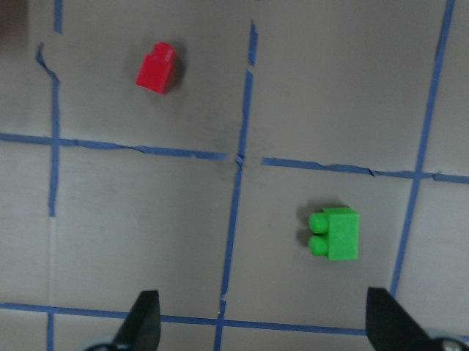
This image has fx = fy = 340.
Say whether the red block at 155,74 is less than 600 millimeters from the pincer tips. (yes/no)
Yes
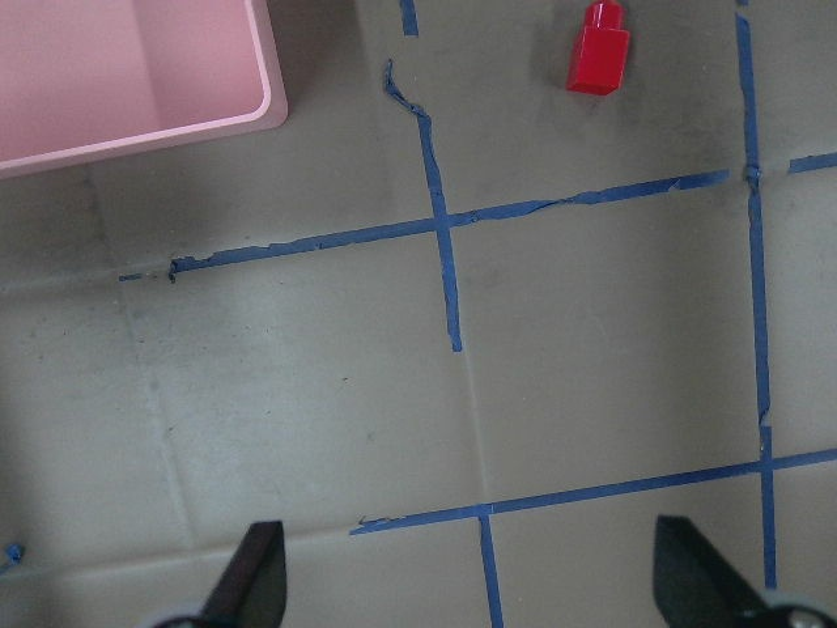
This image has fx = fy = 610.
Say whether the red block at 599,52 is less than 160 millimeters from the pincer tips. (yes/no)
No
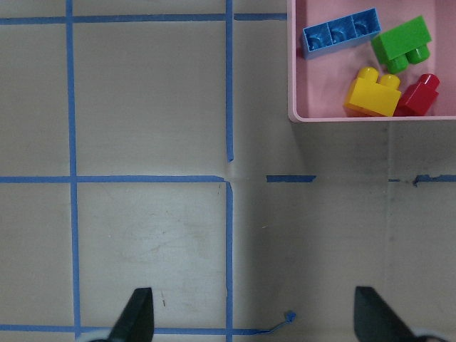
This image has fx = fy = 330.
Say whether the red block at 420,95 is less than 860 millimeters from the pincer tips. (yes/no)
Yes
